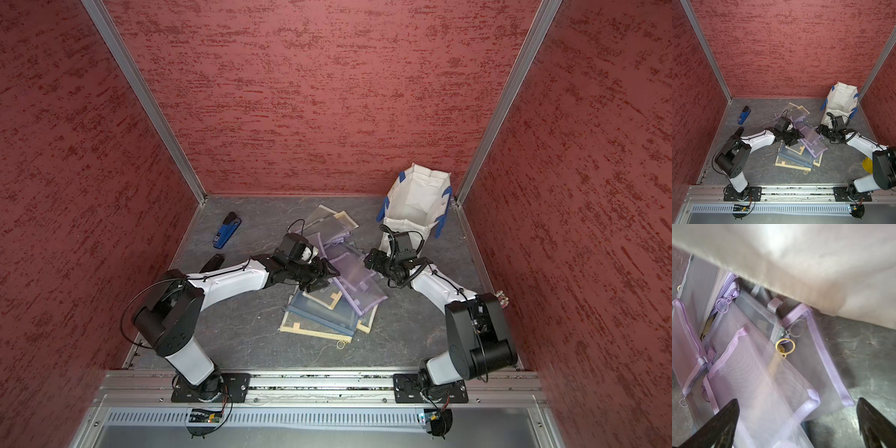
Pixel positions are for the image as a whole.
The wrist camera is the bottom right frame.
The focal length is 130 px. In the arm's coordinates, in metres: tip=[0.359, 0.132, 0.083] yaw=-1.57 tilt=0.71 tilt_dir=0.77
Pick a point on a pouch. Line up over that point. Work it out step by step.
Pouch: pixel (761, 381)
Where the gripper would land: (822, 384)
Offset right in the picture: about -0.079 m
Offset up in the picture: about -0.006 m, after correcting for the viewing angle (in raw pixels, the point is above the landing spot)
Picture right, in the arm's axes = (cos(yaw), sin(yaw)) = (cos(-1.57), sin(-1.57)) = (0.001, -1.000)
Picture up, in the arm's axes = (-sin(yaw), cos(yaw)) = (1.000, 0.001)
Move = offset right * picture right + offset up * picture up = -0.079 * (0.001, -1.000) + (-0.006) * (1.000, 0.001) = (-0.006, 0.079) m
Goal = tip + move = (0.359, 0.132) + (-0.006, 0.079) = (0.353, 0.211) m
Distance to move = sqrt((-0.006)^2 + 0.079^2) = 0.079 m
Lined up to begin with (within 0.02 m)? 0.079 >= 0.02, so no
